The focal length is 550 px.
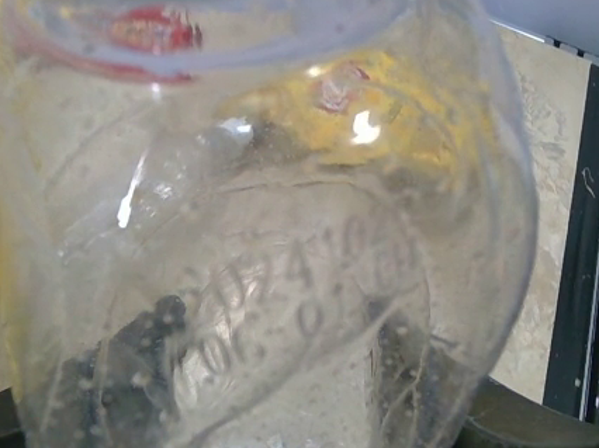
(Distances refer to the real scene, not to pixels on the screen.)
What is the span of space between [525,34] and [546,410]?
0.627 m

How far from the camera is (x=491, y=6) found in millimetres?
645

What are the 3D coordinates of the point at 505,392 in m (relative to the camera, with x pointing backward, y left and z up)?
(-0.086, -0.033, -0.027)

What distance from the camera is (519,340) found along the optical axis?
426 millimetres

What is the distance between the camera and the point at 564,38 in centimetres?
64.2

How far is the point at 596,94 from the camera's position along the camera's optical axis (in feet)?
1.905

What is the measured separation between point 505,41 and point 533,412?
0.605 meters

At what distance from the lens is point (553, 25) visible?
63.5 centimetres

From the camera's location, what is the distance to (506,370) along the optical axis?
413 mm

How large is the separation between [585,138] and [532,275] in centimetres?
18.5

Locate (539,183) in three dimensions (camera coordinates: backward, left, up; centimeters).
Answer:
(-50.6, -22.4, 3.8)

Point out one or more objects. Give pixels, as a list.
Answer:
- clear bottle (256,285)

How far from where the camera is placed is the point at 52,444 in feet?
0.226

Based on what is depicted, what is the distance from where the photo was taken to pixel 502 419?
0.072 meters

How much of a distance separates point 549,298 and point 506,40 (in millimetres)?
308
